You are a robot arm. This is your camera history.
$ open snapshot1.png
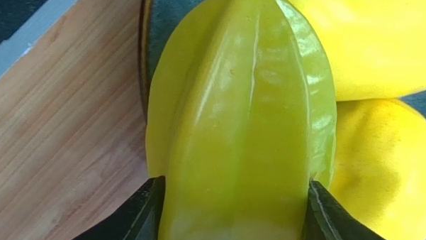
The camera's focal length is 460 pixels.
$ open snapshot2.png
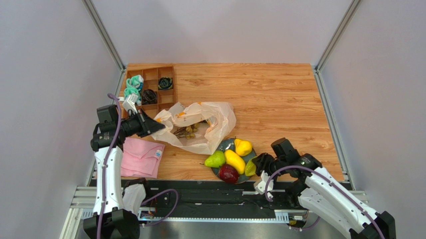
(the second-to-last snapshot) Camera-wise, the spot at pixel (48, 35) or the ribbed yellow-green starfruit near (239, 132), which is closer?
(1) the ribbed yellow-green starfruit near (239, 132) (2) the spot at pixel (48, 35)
(1)
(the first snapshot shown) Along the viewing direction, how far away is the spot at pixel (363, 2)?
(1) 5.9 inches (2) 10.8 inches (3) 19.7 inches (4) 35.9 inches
(1)
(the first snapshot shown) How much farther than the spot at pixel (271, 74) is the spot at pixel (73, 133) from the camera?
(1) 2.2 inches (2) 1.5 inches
(1)
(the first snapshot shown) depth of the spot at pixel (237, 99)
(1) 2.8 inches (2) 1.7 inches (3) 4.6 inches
(3)
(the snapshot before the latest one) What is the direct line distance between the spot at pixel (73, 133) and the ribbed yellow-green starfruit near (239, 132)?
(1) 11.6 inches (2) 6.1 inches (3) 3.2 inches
(3)
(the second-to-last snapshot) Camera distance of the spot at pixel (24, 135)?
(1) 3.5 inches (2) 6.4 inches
(2)
